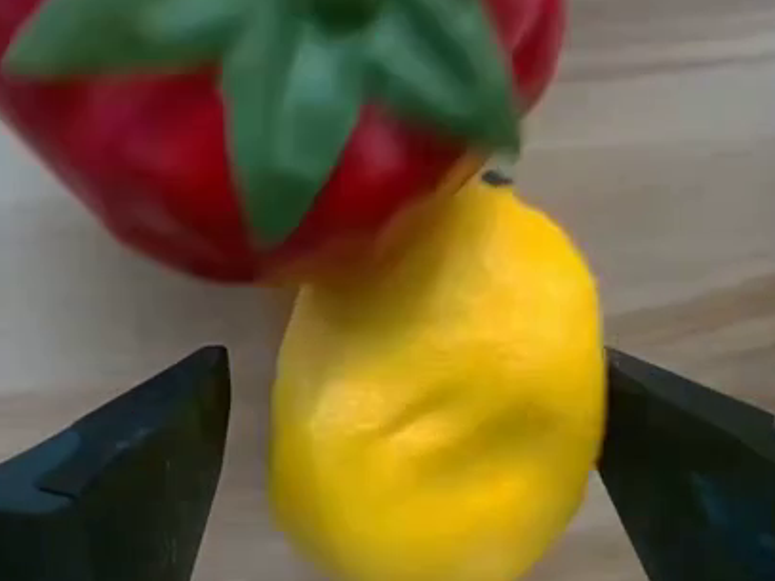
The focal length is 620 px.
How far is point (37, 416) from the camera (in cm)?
12.1
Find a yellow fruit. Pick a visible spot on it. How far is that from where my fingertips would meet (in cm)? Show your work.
Where the fingertips would meet: pixel (416, 370), depth: about 10.9 cm
Yellow fruit: pixel (440, 395), depth: about 7.9 cm
Ahead = object depth - fingertip depth = 7.9 - 10.9 = -3.0 cm
Right of the fingertips: about 0.0 cm
Down from the fingertips: about -0.2 cm
Straight-line distance = sqrt(ahead^2 + right^2 + down^2) = sqrt((-3.0)^2 + 0.0^2 + (-0.2)^2) = 3.0 cm
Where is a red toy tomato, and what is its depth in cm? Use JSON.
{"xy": [261, 82], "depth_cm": 5.1}
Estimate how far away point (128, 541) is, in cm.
6.7
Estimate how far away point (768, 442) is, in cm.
7.0
